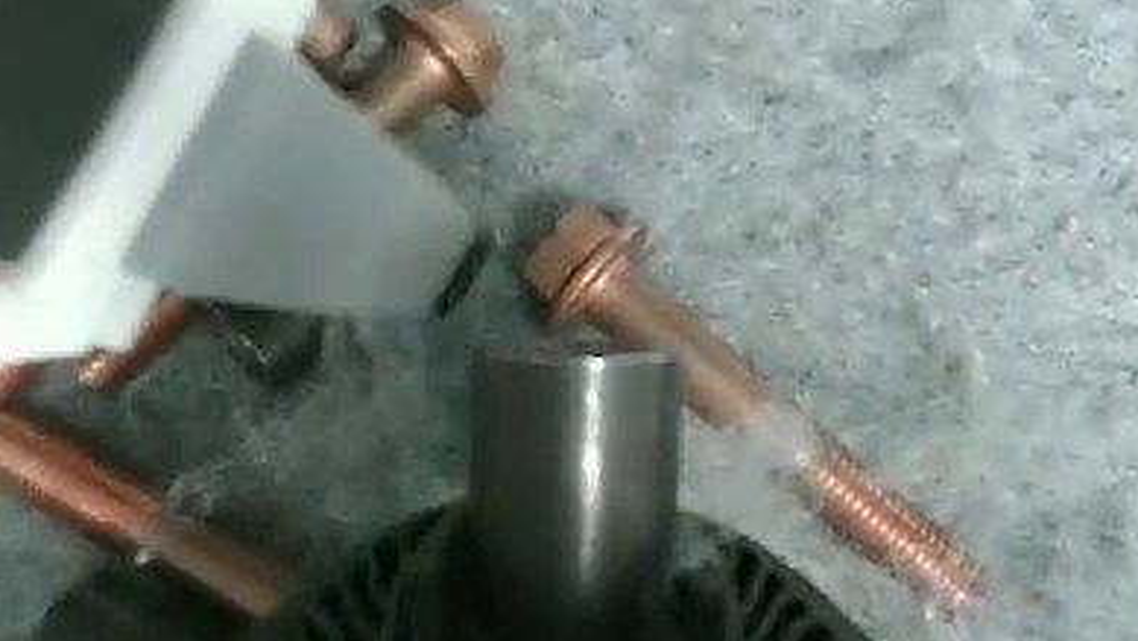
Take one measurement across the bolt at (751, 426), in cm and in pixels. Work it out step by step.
Physical size ≈ 6.3 cm
Edge pixels: (554, 231), (905, 579)
Size in pixels = √((905 - 554)² + (579 - 231)²) = 494 px
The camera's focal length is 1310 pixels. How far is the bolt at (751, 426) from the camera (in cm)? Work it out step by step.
Depth = focal length · physical size / size in pixels = 1310 · 6.3 / 494 = 16.7 cm
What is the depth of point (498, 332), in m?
0.179
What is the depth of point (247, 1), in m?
0.119
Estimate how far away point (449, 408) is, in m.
0.174
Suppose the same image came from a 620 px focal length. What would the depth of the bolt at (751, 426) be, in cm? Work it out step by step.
Depth = focal length · physical size / size in pixels = 620 · 6.3 / 494 = 7.9 cm
